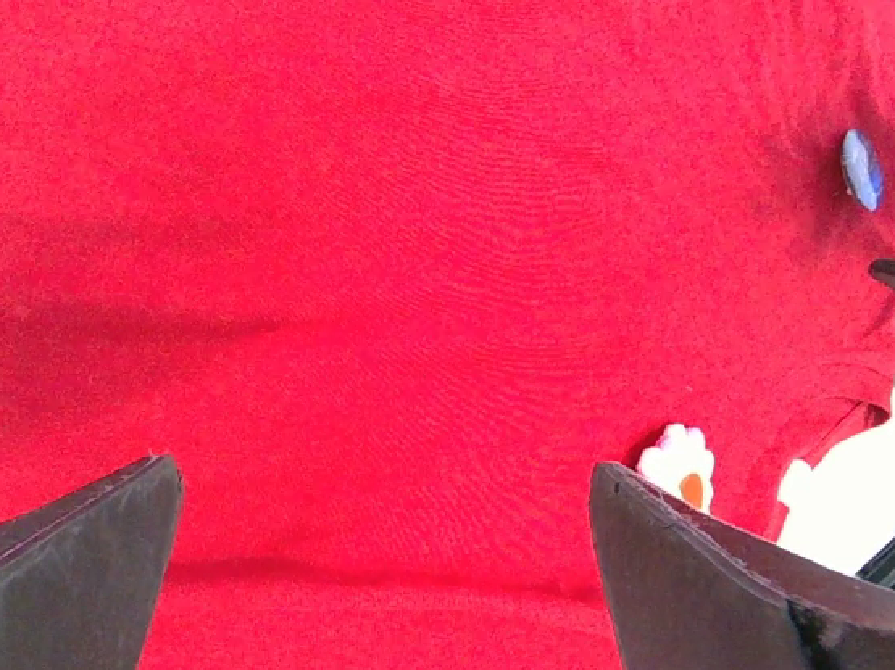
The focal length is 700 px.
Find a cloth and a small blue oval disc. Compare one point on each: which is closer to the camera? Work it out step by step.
Cloth: pixel (355, 248), depth ≈ 23.7 cm
Small blue oval disc: pixel (863, 169), depth ≈ 35.1 cm
Comparison: 23.7 < 35.1
Closer: cloth
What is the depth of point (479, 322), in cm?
26.8
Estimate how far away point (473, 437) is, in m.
0.28
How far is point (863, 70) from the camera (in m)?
0.35
